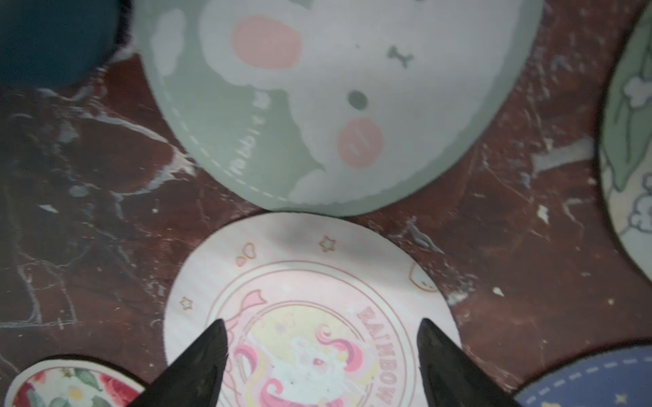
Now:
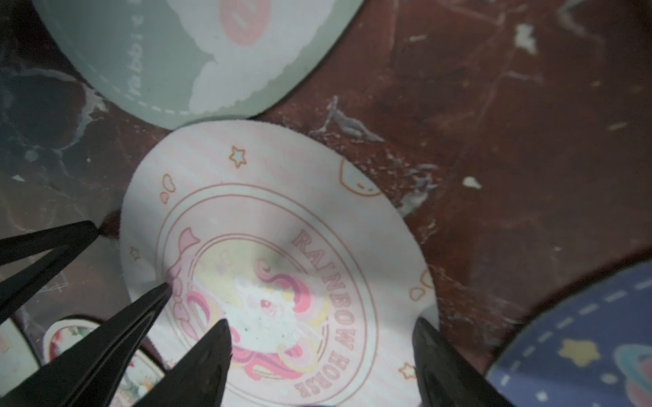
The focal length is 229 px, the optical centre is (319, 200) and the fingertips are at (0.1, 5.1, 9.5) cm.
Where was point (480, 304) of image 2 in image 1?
[491, 373]
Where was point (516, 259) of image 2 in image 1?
[519, 345]
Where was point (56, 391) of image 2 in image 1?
out of view
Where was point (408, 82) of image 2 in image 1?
[468, 220]
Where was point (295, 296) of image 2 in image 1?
[348, 358]
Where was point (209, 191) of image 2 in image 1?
[290, 264]
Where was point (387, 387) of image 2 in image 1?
out of view
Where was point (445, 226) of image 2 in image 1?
[475, 317]
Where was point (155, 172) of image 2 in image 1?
[237, 238]
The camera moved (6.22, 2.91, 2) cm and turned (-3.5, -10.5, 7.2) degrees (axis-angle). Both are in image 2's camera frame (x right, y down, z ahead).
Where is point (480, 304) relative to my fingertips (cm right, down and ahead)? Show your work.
In image 1: (491, 373)
Lens distortion: small
With the camera's turn undone = (491, 373) rotated by (3.5, 10.5, -7.2) degrees = (582, 353)
Parallax in x = 582 - 480 = 102 px
Pixels from centre = 582 - 319 = 263 px
Depth = (focal length * move right - pixels from centre * move ahead) / parallax = (229 * 6.22 - 263 * 2) / 102 = (1424.38 - 526) / 102 = 898.38 / 102 = 8.8 cm
Right of the camera ~ 6.2 cm
Down from the camera ~ 3.7 cm
Offset = (right, down, depth) - fingertips = (6.2, 3.7, 8.8) - (0.1, 5.1, 9.5) = (6.1, -1.4, -0.7) cm
Is that point where the fingertips would close? no
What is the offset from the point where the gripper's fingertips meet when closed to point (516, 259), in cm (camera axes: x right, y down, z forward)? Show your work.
In image 1: (519, 345)
Lens distortion: small
With the camera's turn undone = (519, 345) rotated by (3.5, 10.5, -7.2) degrees = (618, 321)
Parallax in x = 618 - 516 = 102 px
Pixels from centre = 618 - 319 = 299 px
Depth = (focal length * move right - pixels from centre * move ahead) / parallax = (229 * 6.22 - 299 * 2) / 102 = (1424.38 - 598) / 102 = 826.38 / 102 = 8.1 cm
Right of the camera = (x - centre x) * depth / focal length = (516 - 319) * 8.1 / 229 = 7.0 cm
Down from the camera = (y - centre y) * depth / focal length = (259 - 200) * 8.1 / 229 = 2.1 cm
Offset = (right, down, depth) - fingertips = (7.0, 2.1, 8.1) - (0.1, 5.1, 9.5) = (6.9, -3.0, -1.4) cm
Is that point where the fingertips would close? no
